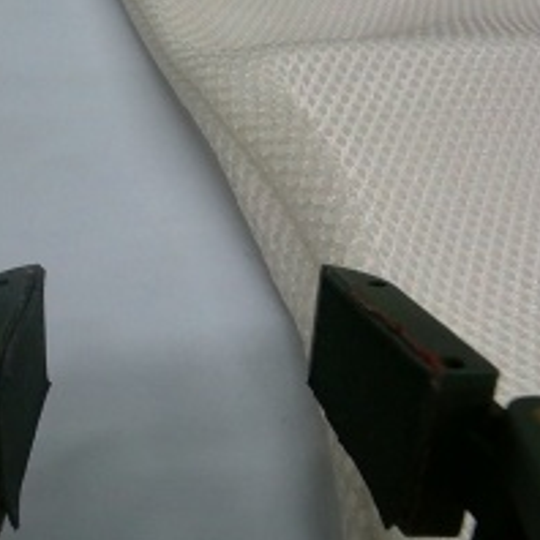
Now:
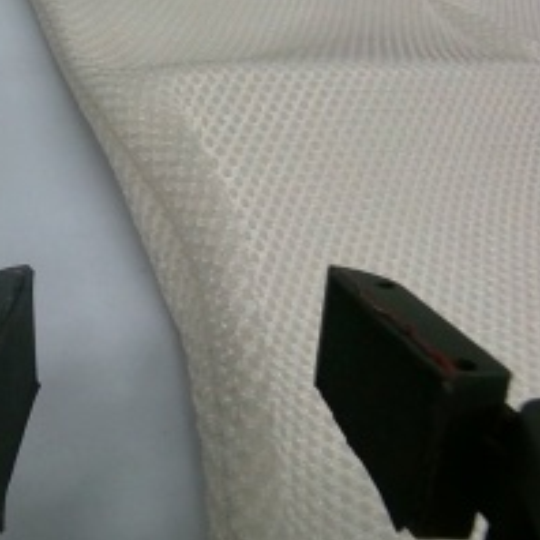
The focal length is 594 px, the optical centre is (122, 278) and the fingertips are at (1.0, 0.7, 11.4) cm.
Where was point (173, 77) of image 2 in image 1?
[276, 56]
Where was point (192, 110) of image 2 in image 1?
[297, 89]
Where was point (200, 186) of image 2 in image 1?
[314, 164]
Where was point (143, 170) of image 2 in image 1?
[248, 150]
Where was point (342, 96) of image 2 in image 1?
[455, 74]
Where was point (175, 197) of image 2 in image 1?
[287, 176]
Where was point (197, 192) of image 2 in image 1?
[311, 169]
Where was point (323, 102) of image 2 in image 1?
[434, 80]
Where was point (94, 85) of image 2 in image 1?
[192, 68]
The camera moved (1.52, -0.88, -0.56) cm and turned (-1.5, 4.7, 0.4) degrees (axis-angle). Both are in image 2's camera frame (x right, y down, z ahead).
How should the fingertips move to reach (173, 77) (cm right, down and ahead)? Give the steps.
In image 1: (276, 56)
Lens distortion: small
Without the rotation = (276, 56) rotated by (1.5, -4.7, -0.4) degrees = (225, 41)
Parallax in x = 225 - 173 = 52 px
Pixels from centre = 225 - 122 = 103 px
Depth = (focal length * move right - pixels from centre * move ahead) / parallax = (594 * 1.52 - 103 * (-0.56)) / 52 = (902.88 - (-57.68)) / 52 = 960.56 / 52 = 18.5 cm
Right of the camera = (x - centre x) * depth / focal length = (173 - 122) * 18.5 / 594 = 1.6 cm
Down from the camera = (y - centre y) * depth / focal length = (77 - 278) * 18.5 / 594 = -6.3 cm
Offset = (right, down, depth) - fingertips = (1.6, -6.3, 18.5) - (1.0, 0.7, 11.4) = (0.6, -7.0, 7.1) cm
Would closing now pinch that exact spot? no
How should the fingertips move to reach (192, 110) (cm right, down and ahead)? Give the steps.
In image 1: (297, 89)
Lens distortion: small
Without the rotation = (297, 89) rotated by (1.5, -4.7, -0.4) degrees = (245, 75)
Parallax in x = 245 - 192 = 53 px
Pixels from centre = 245 - 122 = 123 px
Depth = (focal length * move right - pixels from centre * move ahead) / parallax = (594 * 1.52 - 123 * (-0.56)) / 53 = (902.88 - (-68.88)) / 53 = 971.76 / 53 = 18.3 cm
Right of the camera = (x - centre x) * depth / focal length = (192 - 122) * 18.3 / 594 = 2.2 cm
Down from the camera = (y - centre y) * depth / focal length = (110 - 278) * 18.3 / 594 = -5.2 cm
Offset = (right, down, depth) - fingertips = (2.2, -5.2, 18.3) - (1.0, 0.7, 11.4) = (1.2, -5.9, 6.9) cm
Would closing now pinch that exact spot? no
